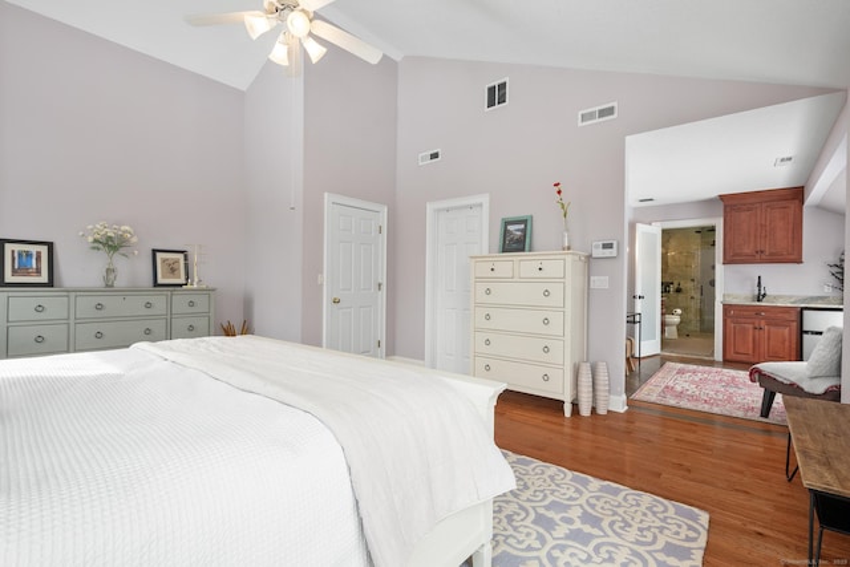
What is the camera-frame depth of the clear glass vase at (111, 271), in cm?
373.4
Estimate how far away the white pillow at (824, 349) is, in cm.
300.8
